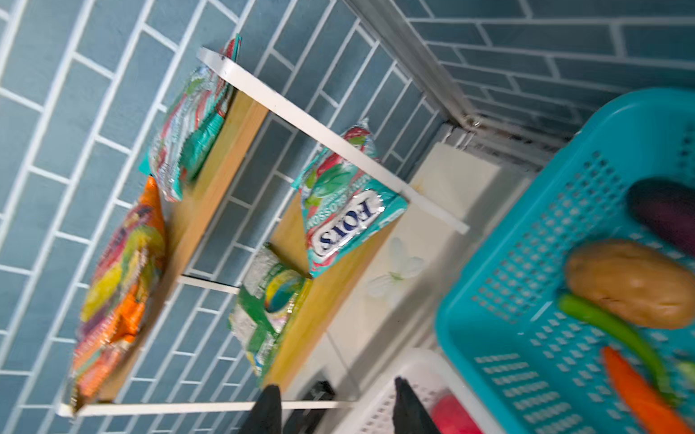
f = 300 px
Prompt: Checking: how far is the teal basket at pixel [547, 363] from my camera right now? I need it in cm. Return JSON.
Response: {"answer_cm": 31.8}

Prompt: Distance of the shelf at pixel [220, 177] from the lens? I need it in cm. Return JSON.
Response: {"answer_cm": 22.3}

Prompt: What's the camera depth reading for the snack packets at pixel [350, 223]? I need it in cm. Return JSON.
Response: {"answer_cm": 32.9}

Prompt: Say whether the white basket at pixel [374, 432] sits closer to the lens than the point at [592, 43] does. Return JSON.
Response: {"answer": false}

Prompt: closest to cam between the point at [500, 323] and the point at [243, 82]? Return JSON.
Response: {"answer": "point at [243, 82]"}

